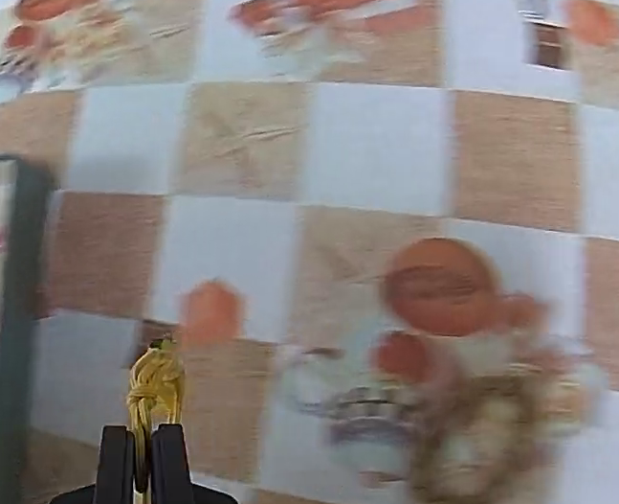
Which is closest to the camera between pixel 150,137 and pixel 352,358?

pixel 352,358

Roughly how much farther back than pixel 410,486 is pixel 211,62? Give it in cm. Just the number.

7

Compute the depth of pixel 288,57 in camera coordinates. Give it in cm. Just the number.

29

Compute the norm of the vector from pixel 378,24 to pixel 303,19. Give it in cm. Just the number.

4

